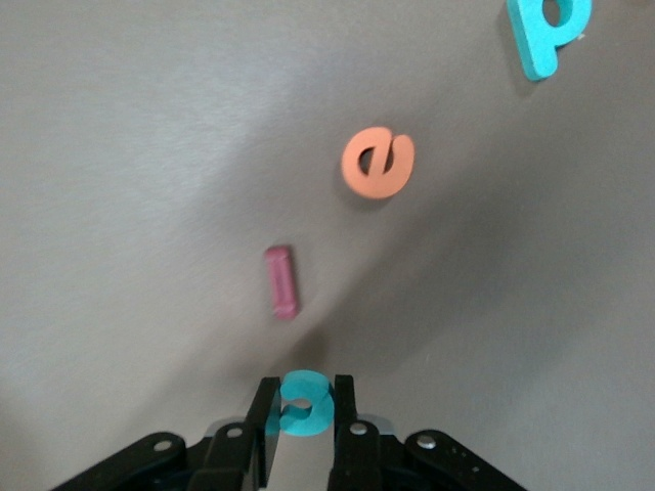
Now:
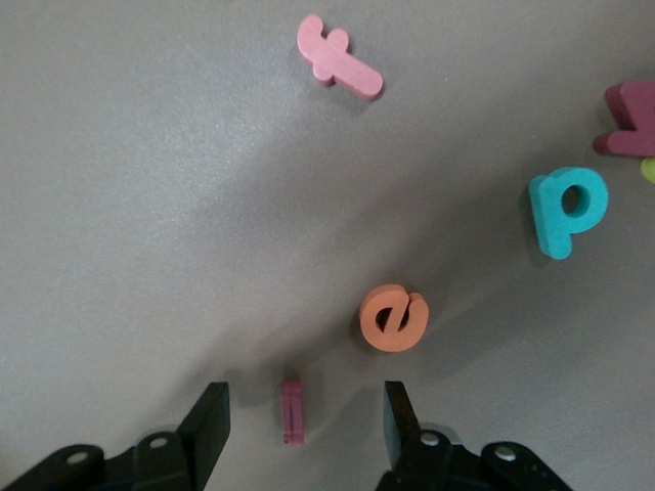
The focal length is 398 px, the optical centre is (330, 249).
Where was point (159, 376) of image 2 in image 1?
[133, 258]
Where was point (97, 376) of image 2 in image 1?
[66, 265]
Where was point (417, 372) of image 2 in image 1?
[408, 226]
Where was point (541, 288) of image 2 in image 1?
[530, 119]
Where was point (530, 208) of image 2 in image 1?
[510, 28]
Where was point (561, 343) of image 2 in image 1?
[556, 180]
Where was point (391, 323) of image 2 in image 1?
[375, 165]
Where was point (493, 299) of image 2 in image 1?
[481, 135]
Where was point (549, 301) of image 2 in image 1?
[539, 133]
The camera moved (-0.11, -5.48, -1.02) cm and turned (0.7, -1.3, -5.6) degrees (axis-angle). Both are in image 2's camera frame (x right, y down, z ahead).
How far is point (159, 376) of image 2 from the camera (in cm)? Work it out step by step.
In image 1: (133, 258)
Lens distortion: small
With the camera's turn undone = (133, 258) rotated by (-0.7, 1.3, 5.6) degrees = (144, 244)
Shift in y = 244 - 376 = -132 px
Pixels from centre = 244 - 249 = -5 px
Depth = (focal length * move down - pixels from centre * move ahead) / shift = (398 * (-5.48) - (-5) * (-1.02)) / (-132) = (-2181.04 - 5.1) / (-132) = -2186.14 / (-132) = 16.6 cm
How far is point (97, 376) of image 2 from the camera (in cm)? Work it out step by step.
In image 1: (66, 265)
Lens distortion: small
With the camera's turn undone = (66, 265) rotated by (-0.7, 1.3, 5.6) degrees = (78, 245)
Shift in y = 245 - 376 = -131 px
Pixels from centre = 245 - 249 = -4 px
Depth = (focal length * move down - pixels from centre * move ahead) / shift = (398 * (-5.48) - (-4) * (-1.02)) / (-131) = (-2181.04 - 4.08) / (-131) = -2185.12 / (-131) = 16.7 cm
